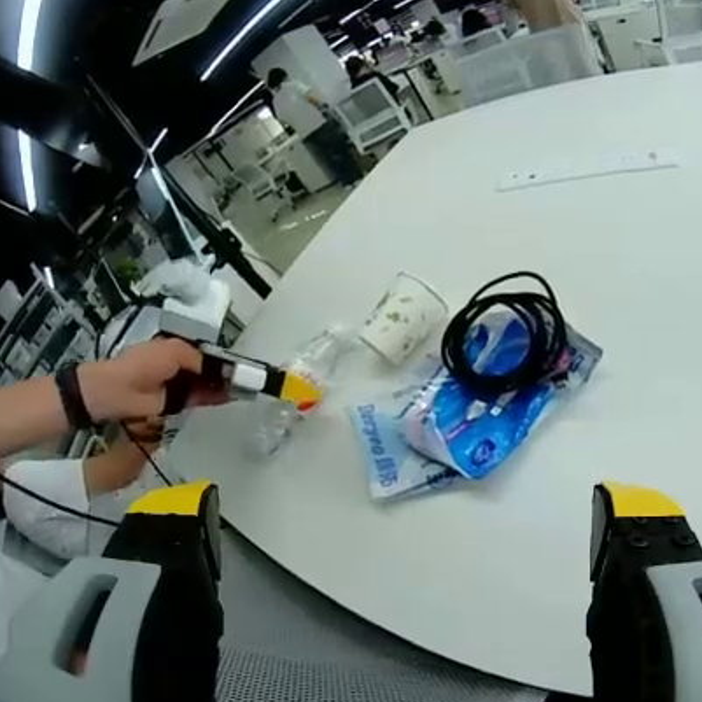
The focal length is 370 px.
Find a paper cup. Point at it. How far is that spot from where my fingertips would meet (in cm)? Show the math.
Where the fingertips would meet: at (425, 475), depth ~ 12.8 cm
Paper cup: at (410, 308), depth ~ 36.3 cm
Forward = object depth - fingertip depth = 36.3 - 12.8 = 23.5 cm
Right of the fingertips ~ 0.4 cm
Down from the fingertips ~ -7.0 cm
Distance = sqrt(forward**2 + right**2 + down**2) = sqrt(23.5**2 + 0.4**2 + (-7.0)**2) = 24.5 cm
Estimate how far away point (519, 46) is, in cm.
88.1
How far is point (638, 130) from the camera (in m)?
0.465
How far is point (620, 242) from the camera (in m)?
0.339
